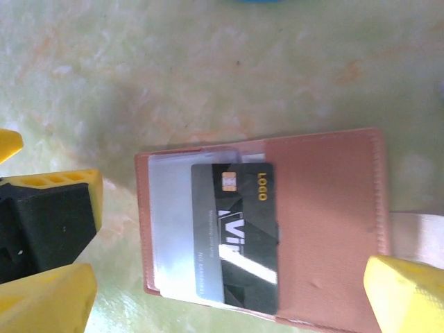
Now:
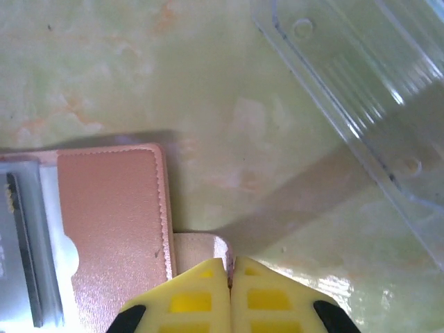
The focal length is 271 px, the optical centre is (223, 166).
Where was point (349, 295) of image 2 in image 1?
out of view
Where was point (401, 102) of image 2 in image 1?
out of view
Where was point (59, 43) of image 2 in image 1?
[243, 76]
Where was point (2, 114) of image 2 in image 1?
[178, 123]
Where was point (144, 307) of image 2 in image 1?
on the gripper
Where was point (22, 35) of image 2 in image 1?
[212, 65]
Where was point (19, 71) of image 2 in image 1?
[201, 92]
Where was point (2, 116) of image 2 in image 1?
[178, 124]
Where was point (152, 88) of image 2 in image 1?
[324, 128]
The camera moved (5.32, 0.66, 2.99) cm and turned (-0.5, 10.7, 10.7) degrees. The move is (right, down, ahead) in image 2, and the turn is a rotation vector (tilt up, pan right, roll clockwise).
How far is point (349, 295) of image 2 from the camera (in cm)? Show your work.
Same point in image 1: out of view, so can't triangulate
Depth ≈ 10.5 cm
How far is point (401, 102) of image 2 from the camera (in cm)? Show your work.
Same point in image 1: out of view, so can't triangulate
Depth ≈ 9.2 cm
